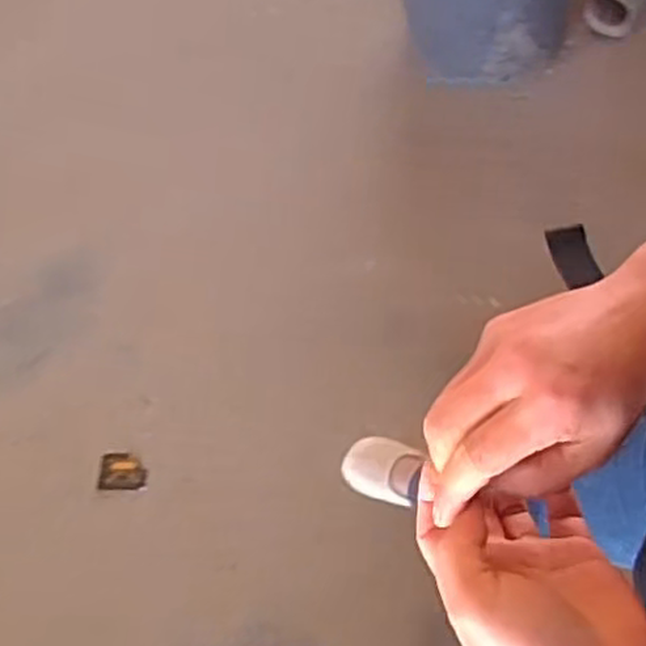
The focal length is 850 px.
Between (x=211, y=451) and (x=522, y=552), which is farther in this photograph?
(x=211, y=451)

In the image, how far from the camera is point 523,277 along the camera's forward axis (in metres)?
1.551

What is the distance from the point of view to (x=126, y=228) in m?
1.702

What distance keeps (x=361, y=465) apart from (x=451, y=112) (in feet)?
2.512

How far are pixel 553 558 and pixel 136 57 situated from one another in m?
1.778

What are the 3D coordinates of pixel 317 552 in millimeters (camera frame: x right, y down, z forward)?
(-3, 374, 1401)

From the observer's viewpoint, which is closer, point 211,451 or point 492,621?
point 492,621

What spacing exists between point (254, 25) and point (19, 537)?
1132 mm

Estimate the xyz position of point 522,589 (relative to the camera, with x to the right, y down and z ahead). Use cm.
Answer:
(8.0, 10.7, 33.1)

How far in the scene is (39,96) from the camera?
1.935 m

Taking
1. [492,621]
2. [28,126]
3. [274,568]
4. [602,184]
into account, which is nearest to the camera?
[492,621]

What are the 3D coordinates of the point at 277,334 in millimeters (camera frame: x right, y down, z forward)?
(-76, 22, 1577)

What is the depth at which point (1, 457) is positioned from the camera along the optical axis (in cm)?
149.8

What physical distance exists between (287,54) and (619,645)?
1.669 m

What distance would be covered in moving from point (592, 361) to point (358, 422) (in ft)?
3.849

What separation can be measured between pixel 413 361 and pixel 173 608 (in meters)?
0.565

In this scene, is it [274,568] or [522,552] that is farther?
[274,568]

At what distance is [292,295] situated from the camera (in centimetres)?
160.4

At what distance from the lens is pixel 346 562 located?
54.62 inches

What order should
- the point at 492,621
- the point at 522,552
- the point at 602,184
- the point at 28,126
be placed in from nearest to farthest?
the point at 492,621 < the point at 522,552 < the point at 602,184 < the point at 28,126

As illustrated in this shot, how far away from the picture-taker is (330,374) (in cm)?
154.3

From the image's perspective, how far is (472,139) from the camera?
165.0 cm

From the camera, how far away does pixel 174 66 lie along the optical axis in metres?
1.890
